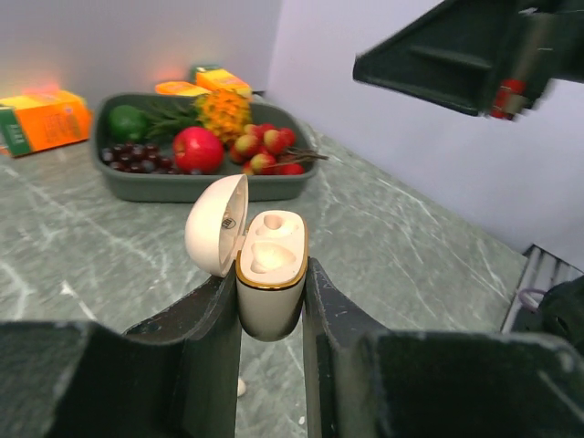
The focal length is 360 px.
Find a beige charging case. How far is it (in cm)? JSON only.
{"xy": [270, 253], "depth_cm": 12.3}
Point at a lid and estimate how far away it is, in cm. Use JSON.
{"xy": [215, 223], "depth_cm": 10.5}
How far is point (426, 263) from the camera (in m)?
0.575
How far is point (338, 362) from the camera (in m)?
0.044
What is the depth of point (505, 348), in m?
0.033
